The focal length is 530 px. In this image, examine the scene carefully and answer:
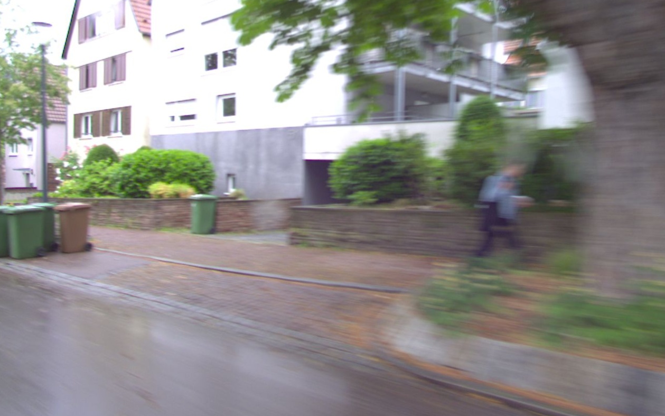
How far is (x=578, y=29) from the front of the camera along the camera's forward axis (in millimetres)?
4205

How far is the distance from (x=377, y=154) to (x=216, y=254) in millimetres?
3939

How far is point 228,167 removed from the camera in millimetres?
19751

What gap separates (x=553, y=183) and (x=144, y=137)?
20.6 m

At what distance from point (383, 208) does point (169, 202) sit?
24.0 ft

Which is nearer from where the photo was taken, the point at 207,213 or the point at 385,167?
the point at 385,167

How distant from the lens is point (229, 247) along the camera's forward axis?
12.1 meters

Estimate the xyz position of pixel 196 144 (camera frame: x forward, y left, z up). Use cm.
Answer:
(2125, 553, 253)

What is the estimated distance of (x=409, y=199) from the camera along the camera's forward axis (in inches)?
428

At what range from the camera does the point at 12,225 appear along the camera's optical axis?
1084 cm

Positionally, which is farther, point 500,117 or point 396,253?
point 500,117

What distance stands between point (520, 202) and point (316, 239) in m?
4.95

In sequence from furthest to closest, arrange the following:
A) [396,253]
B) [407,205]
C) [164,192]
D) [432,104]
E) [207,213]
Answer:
1. [432,104]
2. [164,192]
3. [207,213]
4. [407,205]
5. [396,253]

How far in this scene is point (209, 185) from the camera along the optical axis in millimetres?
17813

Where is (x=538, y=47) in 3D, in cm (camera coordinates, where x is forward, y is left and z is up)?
(554, -218, 165)

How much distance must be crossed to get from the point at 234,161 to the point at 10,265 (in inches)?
388

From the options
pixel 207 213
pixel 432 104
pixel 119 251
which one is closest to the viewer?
pixel 119 251

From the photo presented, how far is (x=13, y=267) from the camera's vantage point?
1038 cm

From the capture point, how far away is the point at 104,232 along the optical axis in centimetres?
1563

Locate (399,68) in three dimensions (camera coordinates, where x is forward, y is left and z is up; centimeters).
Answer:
(880, -112, 229)

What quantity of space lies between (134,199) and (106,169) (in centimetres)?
452

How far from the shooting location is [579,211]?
797cm

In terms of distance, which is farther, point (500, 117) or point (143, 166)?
point (143, 166)
